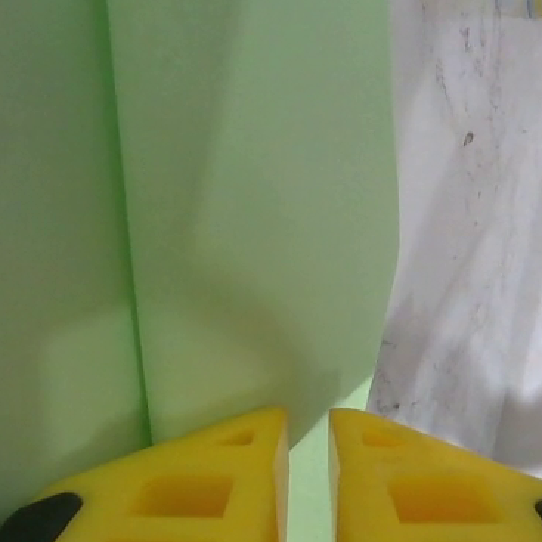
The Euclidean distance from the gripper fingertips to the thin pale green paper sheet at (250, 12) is 6.5 centimeters.
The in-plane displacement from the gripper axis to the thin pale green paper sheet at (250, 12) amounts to 0.8 centimeters left and 6.3 centimeters up.
